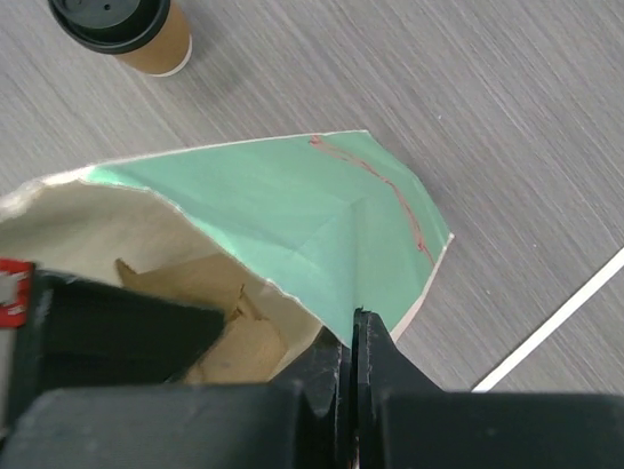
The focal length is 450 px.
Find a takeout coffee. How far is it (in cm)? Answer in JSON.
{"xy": [140, 28], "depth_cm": 33.3}
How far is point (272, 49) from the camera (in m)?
0.424
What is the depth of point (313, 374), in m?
0.089
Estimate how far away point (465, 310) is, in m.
0.437
